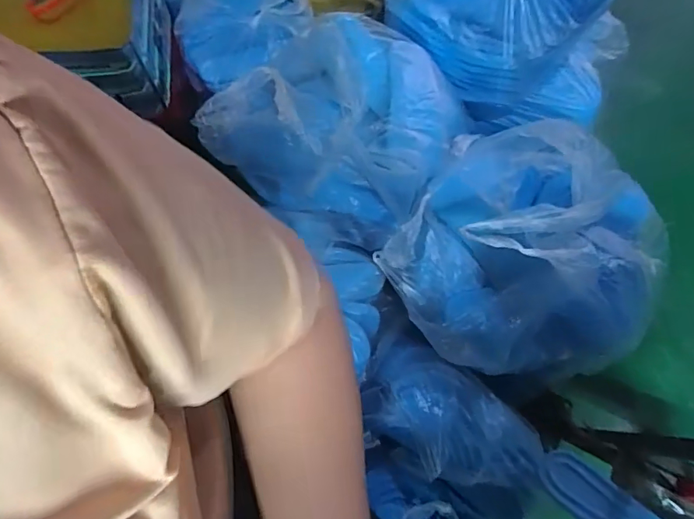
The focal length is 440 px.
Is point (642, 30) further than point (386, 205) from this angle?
Yes

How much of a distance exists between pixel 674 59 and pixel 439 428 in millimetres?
1001

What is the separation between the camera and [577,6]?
70.6 cm

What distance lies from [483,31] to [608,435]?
62.5 cm

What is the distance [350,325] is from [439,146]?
0.297 meters

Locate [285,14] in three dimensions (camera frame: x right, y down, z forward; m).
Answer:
(-0.110, -0.441, 0.798)

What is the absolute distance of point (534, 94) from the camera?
77.7 centimetres

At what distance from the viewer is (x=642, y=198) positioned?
0.633m

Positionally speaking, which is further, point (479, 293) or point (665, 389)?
point (665, 389)

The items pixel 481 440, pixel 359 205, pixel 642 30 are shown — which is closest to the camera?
pixel 481 440

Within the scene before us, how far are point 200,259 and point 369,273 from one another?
52.8cm

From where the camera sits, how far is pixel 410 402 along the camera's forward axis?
0.609m

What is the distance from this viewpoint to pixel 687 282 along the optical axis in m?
0.893

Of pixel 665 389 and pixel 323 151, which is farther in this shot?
pixel 665 389

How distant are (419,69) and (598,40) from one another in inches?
16.27

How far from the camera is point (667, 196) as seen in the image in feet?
3.138

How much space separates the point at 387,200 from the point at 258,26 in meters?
0.417

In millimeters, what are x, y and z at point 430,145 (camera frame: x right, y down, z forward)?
(117, -160, 623)

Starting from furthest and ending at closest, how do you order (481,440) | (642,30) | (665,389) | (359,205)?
(642,30)
(665,389)
(359,205)
(481,440)

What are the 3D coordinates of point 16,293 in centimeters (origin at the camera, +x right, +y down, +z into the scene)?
(-8.1, 0.8, 10.9)

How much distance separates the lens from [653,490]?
533mm

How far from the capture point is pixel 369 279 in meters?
0.698

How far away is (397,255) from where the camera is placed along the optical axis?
1.885 ft
